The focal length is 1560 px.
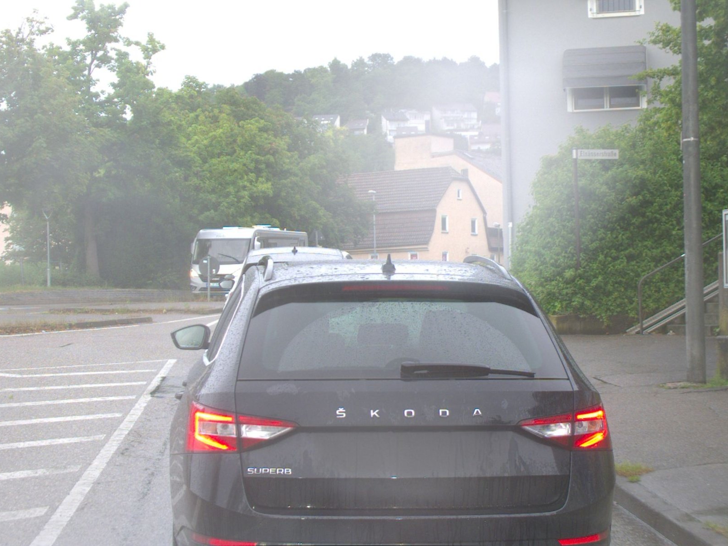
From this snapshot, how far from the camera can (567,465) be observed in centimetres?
539

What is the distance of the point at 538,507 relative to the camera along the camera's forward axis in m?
5.22

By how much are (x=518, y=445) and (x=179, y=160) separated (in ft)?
165

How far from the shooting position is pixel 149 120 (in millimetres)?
53476

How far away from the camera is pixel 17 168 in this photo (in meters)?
44.7

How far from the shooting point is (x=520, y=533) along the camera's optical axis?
521cm

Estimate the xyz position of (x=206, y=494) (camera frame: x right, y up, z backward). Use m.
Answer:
(-0.53, -0.75, -5.29)

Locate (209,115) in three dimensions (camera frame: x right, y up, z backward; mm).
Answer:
(-6667, 6795, -67448)

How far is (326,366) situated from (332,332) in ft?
0.45

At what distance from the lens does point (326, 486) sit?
5.28 meters

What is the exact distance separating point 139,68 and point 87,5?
13.1 ft

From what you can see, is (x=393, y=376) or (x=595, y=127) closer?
(x=393, y=376)

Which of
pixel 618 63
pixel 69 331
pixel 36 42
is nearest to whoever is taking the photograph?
pixel 69 331

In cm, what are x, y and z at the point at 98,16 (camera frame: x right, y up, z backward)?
(-920, 883, -5393)

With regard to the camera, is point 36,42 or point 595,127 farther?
point 36,42

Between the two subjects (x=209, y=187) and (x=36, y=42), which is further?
(x=209, y=187)

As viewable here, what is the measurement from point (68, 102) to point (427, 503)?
4063cm

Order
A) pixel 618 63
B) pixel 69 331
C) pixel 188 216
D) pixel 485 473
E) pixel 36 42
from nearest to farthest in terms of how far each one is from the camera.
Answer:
pixel 485 473
pixel 69 331
pixel 618 63
pixel 36 42
pixel 188 216

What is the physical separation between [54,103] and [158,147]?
9846 mm

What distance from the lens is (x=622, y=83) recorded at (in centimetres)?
3243

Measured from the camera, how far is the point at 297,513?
5255mm

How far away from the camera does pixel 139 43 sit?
182 ft

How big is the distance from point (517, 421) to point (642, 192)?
20.0 m
